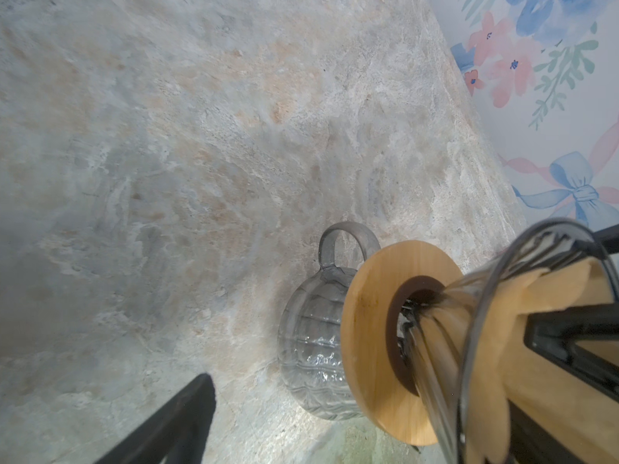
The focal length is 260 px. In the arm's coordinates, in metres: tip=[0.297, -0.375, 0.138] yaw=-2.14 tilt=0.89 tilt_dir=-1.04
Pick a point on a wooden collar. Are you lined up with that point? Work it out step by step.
Wooden collar: pixel (370, 321)
Where the gripper would land if lowered straight down: (258, 354)
Error right in the image ≈ 0.029 m
Error up in the image ≈ 0.022 m
Image right, in the arm's axes = (cos(yaw), sin(yaw)) = (cos(-2.14), sin(-2.14)) = (-0.539, -0.842)
Image up, in the arm's axes = (-sin(yaw), cos(yaw)) = (0.842, -0.539)
Move = error right × image right + error up × image up = 0.029 × (-0.539, -0.842) + 0.022 × (0.842, -0.539) = (0.003, -0.036) m
Target = tip + move = (0.297, -0.375) + (0.003, -0.036) = (0.300, -0.411) m
Distance to move = √(0.003² + (-0.036)²) = 0.036 m
Lined up (within 0.02 m)? 0.036 ≥ 0.02, so no
